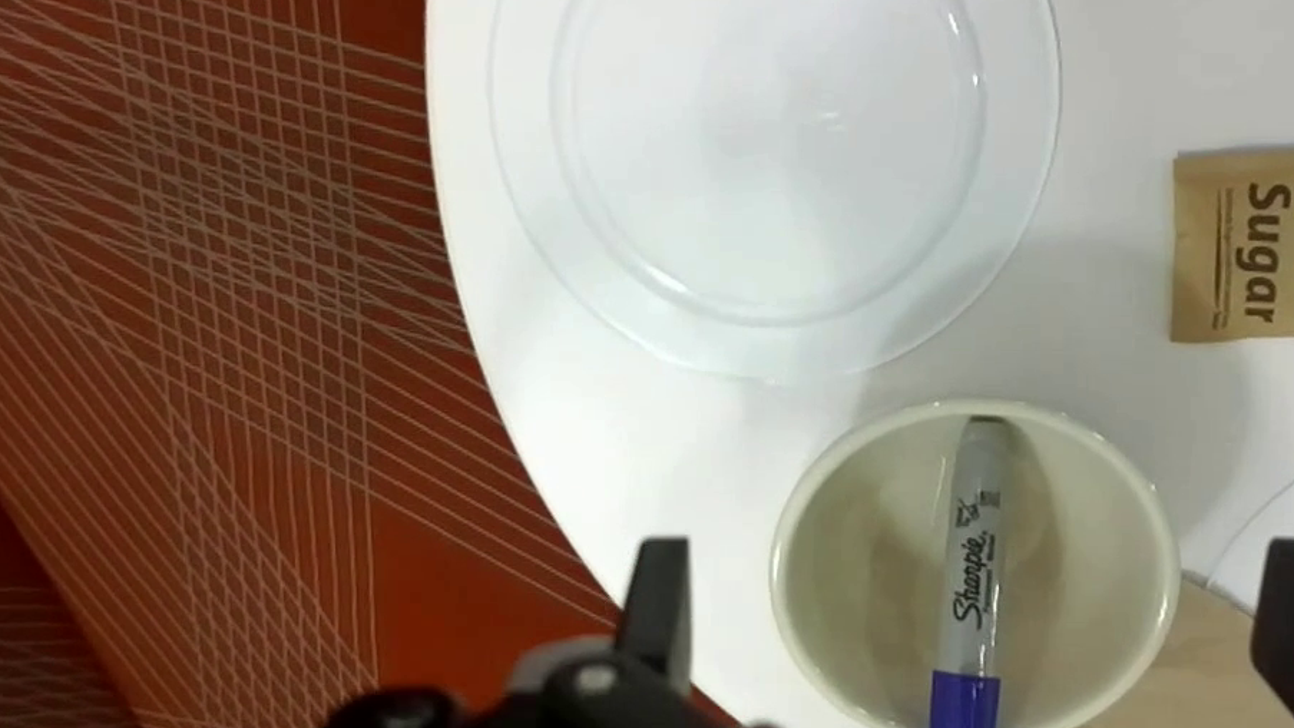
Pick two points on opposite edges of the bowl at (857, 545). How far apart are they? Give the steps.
True size ≈ 12.8 cm
Edge pixels: (771, 564), (1178, 579)
Apparent size = √((1178 − 771)² + (579 − 564)²) = 407 px
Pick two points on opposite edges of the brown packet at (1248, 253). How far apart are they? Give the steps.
True size ≈ 6.1 cm
Edge pixels: (1246, 337), (1251, 150)
Apparent size = √((1251 − 1246)² + (337 − 150)²) = 187 px
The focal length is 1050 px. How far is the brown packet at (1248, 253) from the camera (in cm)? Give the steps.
Distance from the camera = focal length × true size / apparent size = 1050 × 6.1 / 187 = 34.3 cm
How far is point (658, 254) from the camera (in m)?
0.36
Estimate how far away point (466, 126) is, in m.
0.35
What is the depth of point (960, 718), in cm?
35.6
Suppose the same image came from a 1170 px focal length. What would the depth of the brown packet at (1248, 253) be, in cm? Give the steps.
Distance from the camera = focal length × true size / apparent size = 1170 × 6.1 / 187 = 38.2 cm
